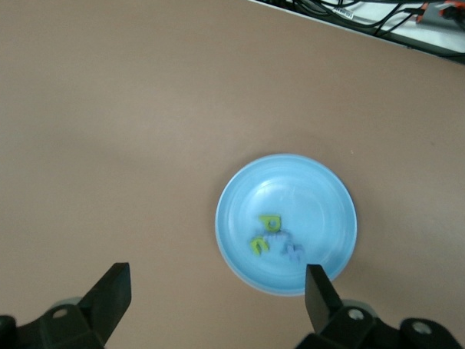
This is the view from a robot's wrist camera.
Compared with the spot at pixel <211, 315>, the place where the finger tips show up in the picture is higher.
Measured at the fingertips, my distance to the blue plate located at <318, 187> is 301 mm.
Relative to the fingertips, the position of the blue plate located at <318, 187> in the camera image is higher.
